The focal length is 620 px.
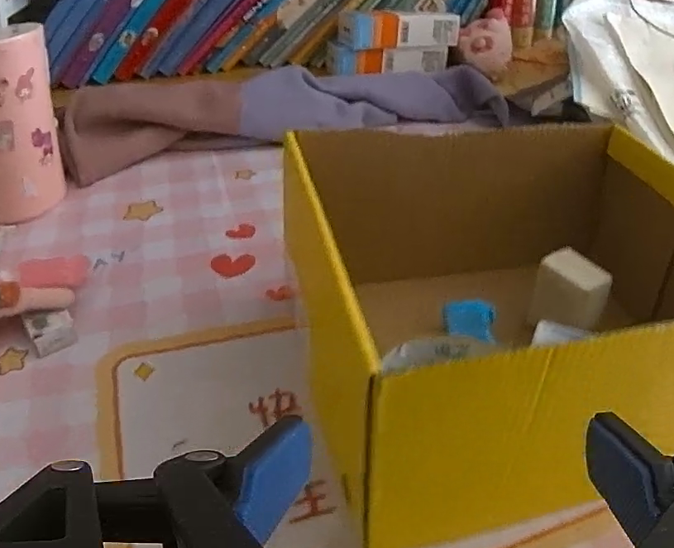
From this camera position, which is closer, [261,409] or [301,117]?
[261,409]

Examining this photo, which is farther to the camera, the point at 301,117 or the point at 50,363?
the point at 301,117

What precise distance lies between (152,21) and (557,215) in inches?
20.57

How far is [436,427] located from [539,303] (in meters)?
0.190

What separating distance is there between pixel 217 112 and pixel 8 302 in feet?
1.031

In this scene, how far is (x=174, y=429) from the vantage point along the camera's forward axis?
1.039 feet

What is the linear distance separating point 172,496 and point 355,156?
0.998 feet

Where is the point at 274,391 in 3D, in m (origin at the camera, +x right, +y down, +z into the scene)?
(-0.036, 0.065, 0.341)

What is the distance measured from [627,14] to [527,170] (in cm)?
38.9

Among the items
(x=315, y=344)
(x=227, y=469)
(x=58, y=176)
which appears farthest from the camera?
(x=58, y=176)

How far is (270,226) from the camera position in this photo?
0.493 meters

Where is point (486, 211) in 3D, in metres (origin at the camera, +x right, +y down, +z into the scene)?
(0.101, -0.043, 0.412)

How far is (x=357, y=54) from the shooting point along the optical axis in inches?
27.31

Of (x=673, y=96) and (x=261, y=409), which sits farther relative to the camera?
(x=673, y=96)

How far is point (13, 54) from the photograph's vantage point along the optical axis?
42.8 centimetres

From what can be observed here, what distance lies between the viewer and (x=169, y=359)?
36.1 cm

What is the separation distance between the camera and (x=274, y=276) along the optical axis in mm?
436

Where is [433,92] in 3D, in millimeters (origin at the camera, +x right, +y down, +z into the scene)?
(110, -214, 702)

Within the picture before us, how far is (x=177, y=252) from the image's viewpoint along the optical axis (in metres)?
0.459

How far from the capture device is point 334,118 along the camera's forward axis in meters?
0.646

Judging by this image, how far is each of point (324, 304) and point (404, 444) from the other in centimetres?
7.7

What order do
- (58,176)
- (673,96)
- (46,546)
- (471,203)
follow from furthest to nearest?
(673,96) → (58,176) → (471,203) → (46,546)

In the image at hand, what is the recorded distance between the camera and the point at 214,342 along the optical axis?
0.375 m
